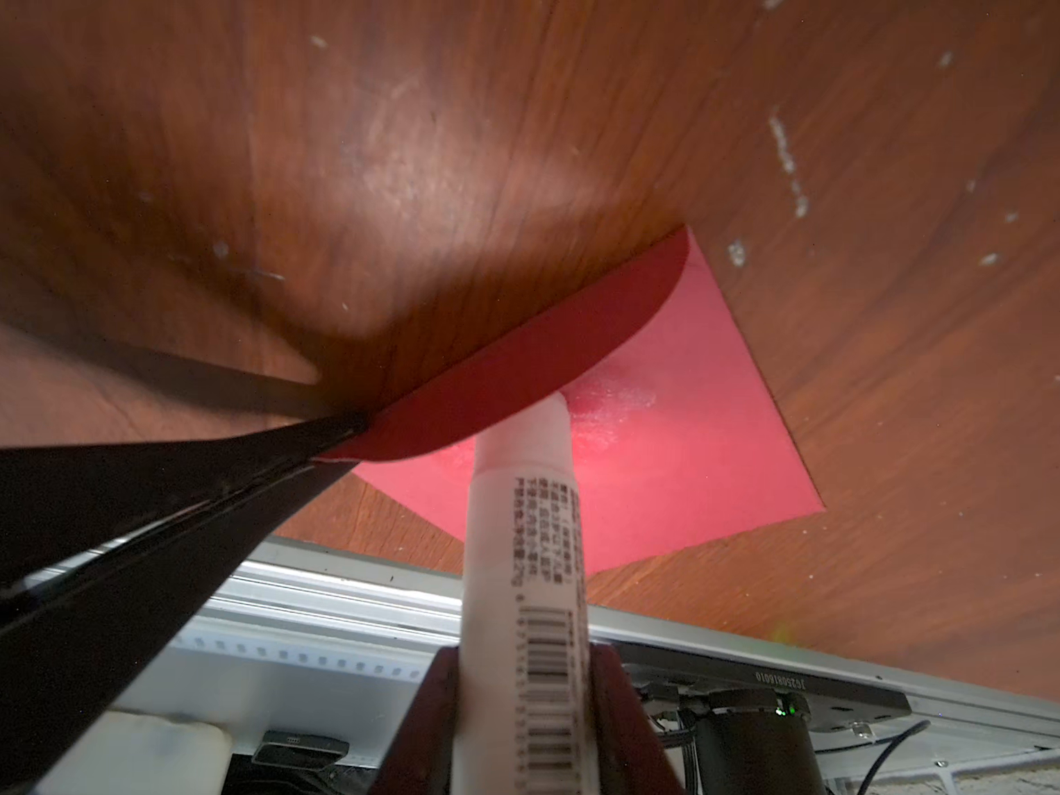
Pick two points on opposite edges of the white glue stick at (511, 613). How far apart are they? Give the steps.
Actual span ≈ 2.1 cm
Edge pixels: (462, 613), (585, 613)
Span in the image = 585 - 462 = 123 px
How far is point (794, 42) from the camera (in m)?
0.065
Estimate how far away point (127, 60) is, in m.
0.069
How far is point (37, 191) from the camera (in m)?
0.083
